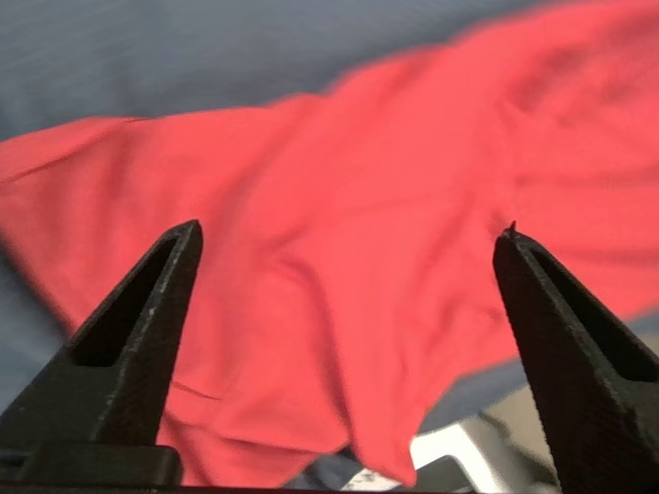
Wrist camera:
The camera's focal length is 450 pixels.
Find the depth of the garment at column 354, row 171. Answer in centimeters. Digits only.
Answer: 22.1
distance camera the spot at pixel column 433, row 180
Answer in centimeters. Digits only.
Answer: 23.5
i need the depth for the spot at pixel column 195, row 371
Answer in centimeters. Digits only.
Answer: 18.7
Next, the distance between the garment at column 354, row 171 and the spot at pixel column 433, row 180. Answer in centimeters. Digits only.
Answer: 4.4
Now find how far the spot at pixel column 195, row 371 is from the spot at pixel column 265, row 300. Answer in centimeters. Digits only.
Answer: 4.3
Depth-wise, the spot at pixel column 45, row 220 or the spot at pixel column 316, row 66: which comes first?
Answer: spot at pixel column 45, row 220
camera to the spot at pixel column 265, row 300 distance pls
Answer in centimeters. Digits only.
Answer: 20.4
